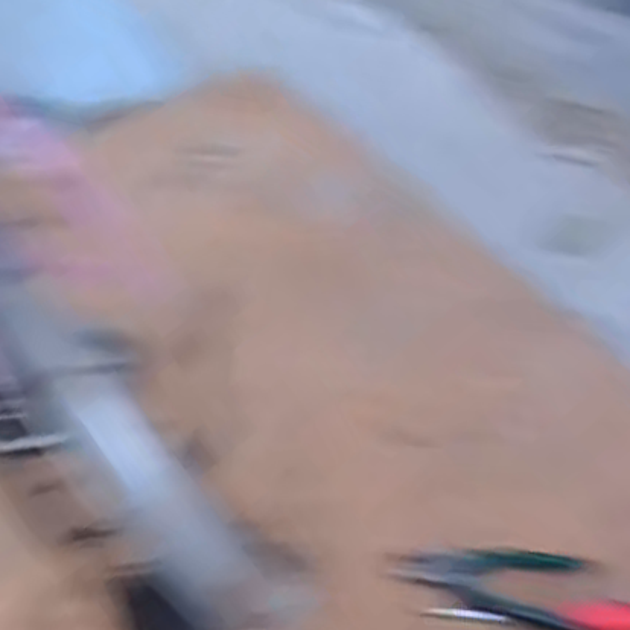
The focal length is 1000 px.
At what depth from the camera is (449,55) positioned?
4.901ft

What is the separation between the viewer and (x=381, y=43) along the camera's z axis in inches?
62.61

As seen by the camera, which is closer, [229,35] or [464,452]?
[464,452]

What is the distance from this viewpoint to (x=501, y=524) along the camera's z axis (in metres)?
1.062

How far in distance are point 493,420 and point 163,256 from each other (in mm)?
421

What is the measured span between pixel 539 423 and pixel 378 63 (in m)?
0.754

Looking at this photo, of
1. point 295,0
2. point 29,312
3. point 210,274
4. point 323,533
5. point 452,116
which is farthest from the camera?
point 295,0

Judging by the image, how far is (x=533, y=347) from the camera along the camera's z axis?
113.6 cm

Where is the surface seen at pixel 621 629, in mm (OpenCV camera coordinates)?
(290, 297, 951)

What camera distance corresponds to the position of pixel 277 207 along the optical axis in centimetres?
128.1

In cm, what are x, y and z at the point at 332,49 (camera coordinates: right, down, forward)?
(2.9, -45.3, 168.6)

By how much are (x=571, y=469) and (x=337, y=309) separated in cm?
31.5

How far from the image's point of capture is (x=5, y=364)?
2.815 ft

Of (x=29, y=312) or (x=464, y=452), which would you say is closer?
(x=29, y=312)

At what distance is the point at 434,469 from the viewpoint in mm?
1103

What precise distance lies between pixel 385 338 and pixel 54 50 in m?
1.184

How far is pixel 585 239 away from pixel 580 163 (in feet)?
0.461

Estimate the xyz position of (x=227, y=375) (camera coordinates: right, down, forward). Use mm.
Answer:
(-96, 66, 1118)

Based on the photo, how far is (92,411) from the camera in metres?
0.867

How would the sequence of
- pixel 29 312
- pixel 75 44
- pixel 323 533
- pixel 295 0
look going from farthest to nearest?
pixel 75 44 > pixel 295 0 > pixel 323 533 > pixel 29 312

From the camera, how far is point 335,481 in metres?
1.094

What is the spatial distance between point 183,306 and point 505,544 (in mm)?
436
